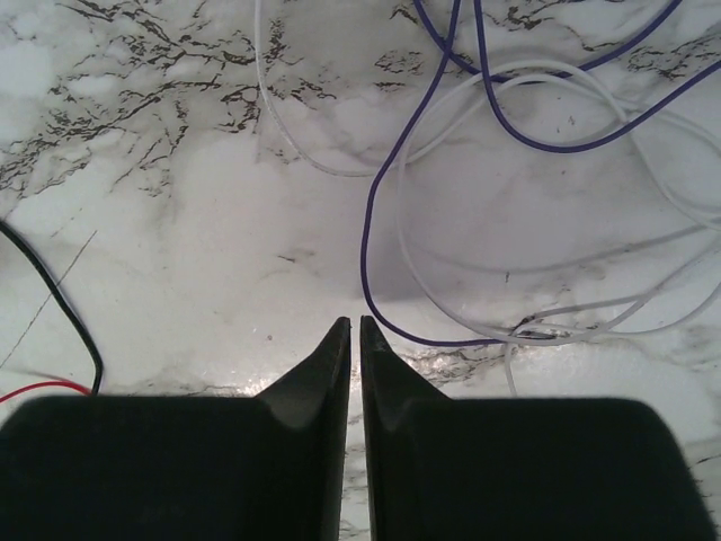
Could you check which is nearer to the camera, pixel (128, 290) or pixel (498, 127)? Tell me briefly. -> Of pixel (128, 290) and pixel (498, 127), the lower depth value goes to pixel (498, 127).
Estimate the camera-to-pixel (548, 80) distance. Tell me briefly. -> The range from the camera to pixel (548, 80) is 5.0 inches.
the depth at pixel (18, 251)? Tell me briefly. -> The camera sees pixel (18, 251) at a depth of 7.2 inches.
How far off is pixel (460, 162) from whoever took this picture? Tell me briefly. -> Pixel (460, 162) lies at roughly 5.6 inches from the camera.
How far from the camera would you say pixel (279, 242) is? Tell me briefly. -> The depth of pixel (279, 242) is 6.4 inches.
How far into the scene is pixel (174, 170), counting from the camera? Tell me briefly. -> The estimated depth of pixel (174, 170) from the camera is 6.3 inches.
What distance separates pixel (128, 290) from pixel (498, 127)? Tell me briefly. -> The segment joining pixel (128, 290) and pixel (498, 127) has a length of 6.0 inches.
